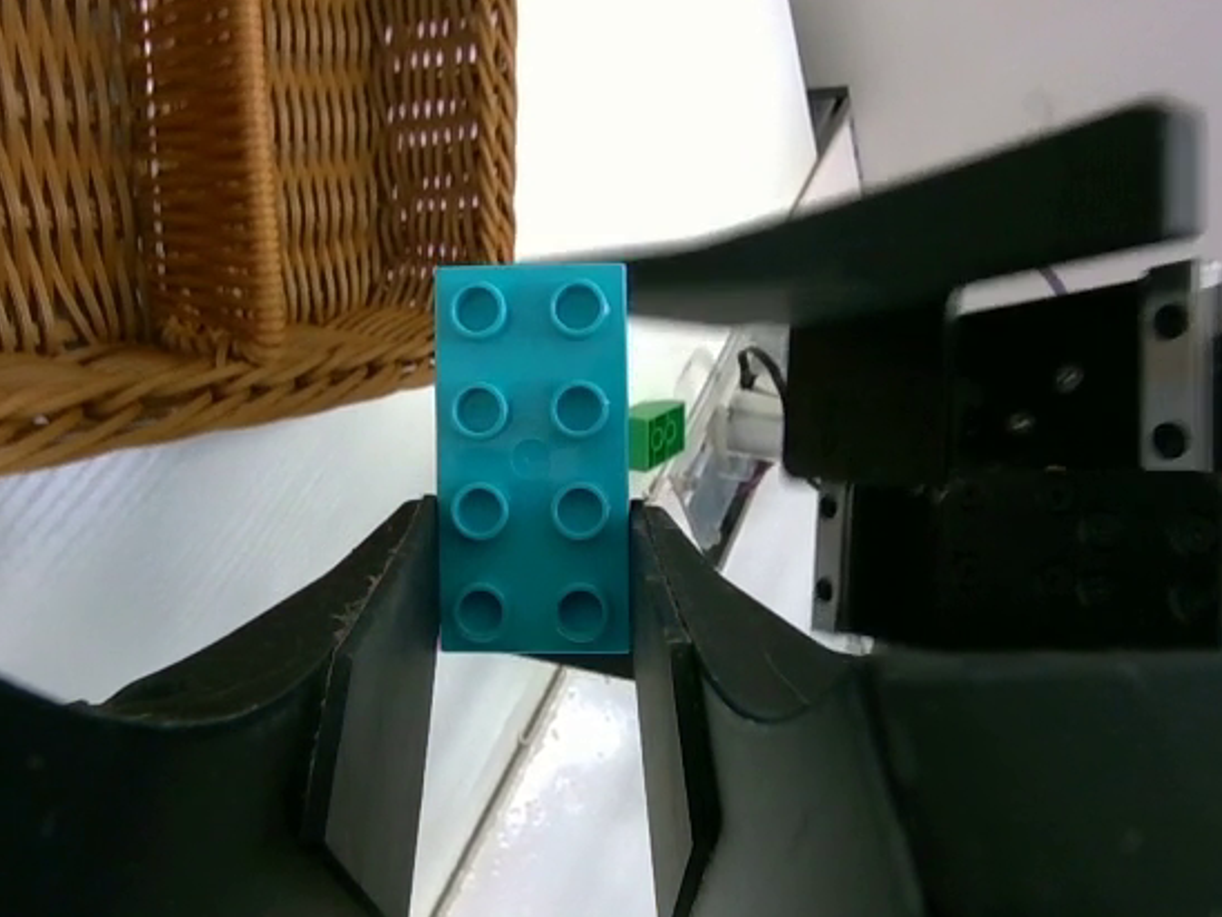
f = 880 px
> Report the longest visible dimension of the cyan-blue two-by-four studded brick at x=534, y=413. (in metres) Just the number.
0.064
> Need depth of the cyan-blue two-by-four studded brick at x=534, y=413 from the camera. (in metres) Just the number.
0.143
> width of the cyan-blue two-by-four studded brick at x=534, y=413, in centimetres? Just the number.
3.1
